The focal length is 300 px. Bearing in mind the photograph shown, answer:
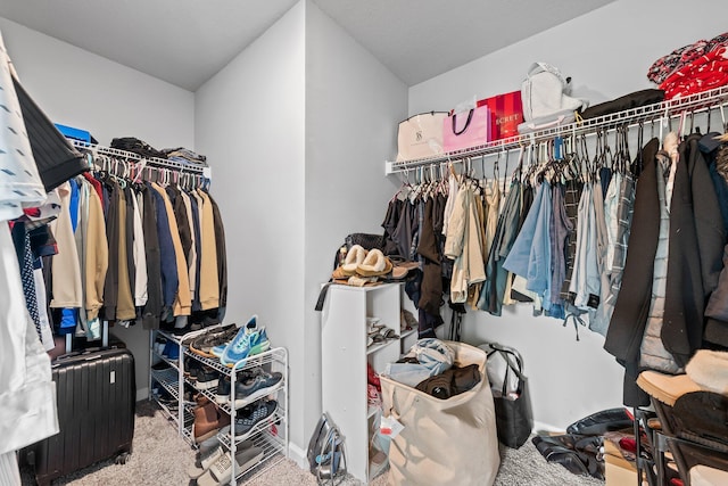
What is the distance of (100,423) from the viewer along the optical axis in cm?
152

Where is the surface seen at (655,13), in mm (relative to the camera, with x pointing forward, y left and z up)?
(1493, -1464, 1153)

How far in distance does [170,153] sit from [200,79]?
693 mm

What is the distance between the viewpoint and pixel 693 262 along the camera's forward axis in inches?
38.7

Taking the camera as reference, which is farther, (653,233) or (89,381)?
(89,381)

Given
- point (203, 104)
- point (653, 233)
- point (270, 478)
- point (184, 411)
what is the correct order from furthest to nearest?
point (203, 104) → point (184, 411) → point (270, 478) → point (653, 233)

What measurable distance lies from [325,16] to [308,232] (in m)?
1.25

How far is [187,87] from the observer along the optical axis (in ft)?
8.06

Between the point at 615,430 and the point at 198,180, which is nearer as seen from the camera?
the point at 615,430

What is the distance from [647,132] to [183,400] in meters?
3.02

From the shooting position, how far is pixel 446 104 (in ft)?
7.40

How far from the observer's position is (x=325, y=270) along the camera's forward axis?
1.72 meters

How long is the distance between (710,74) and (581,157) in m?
0.55

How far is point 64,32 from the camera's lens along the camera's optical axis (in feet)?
6.02

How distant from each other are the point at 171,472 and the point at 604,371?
7.71ft

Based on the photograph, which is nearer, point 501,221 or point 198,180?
point 501,221

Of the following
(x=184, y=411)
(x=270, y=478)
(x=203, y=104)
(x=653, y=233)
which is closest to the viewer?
(x=653, y=233)

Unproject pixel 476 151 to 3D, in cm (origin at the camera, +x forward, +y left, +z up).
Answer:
(179, -67, 55)

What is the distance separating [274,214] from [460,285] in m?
1.14

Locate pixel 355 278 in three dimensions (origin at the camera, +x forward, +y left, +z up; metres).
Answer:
(1.56, 0.04, -0.19)

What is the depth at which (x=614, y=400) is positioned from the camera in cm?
162

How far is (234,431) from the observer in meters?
1.47

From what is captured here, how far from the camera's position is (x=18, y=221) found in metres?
0.71
